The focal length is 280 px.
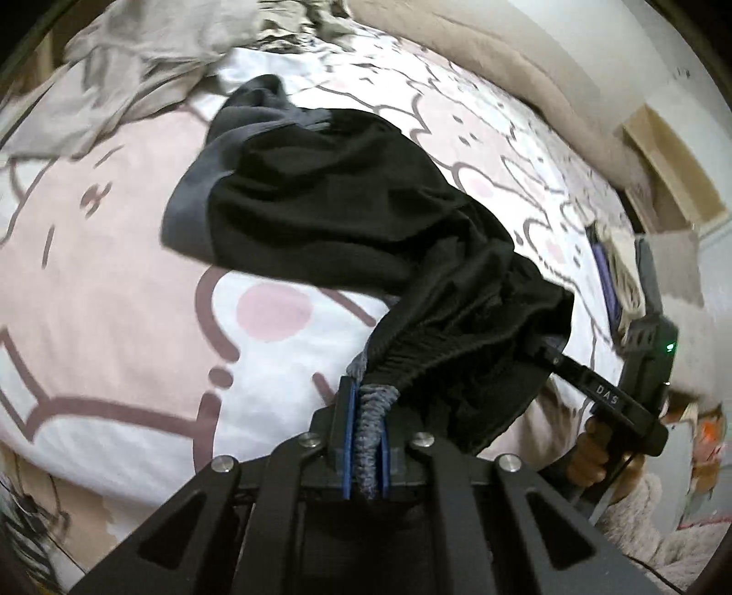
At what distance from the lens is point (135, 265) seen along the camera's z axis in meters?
0.14

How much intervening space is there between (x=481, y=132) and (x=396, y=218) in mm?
443

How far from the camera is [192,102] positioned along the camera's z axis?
0.695 ft

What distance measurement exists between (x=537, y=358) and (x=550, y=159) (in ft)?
2.41

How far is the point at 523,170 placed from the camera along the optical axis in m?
0.47

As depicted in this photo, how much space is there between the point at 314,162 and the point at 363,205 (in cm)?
5.0

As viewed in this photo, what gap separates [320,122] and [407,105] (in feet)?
0.89

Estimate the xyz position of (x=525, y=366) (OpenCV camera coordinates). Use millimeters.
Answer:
(141, 46, 211)

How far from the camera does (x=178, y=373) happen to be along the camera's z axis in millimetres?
133

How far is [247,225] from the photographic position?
0.17 metres

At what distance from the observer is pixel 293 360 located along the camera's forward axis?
0.16 meters

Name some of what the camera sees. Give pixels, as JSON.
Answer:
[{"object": "tan blanket", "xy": [503, 51]}, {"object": "cardboard box", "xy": [673, 160]}, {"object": "pink-and-white cartoon-print bedsheet", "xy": [115, 284]}]

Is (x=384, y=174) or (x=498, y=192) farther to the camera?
(x=498, y=192)

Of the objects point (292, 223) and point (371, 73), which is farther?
point (371, 73)

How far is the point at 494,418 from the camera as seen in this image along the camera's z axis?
0.570ft

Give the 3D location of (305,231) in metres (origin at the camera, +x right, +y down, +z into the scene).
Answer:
(-0.038, -0.055, 0.180)

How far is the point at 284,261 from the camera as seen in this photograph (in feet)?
0.59

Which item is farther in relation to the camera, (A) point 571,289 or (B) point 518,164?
(B) point 518,164
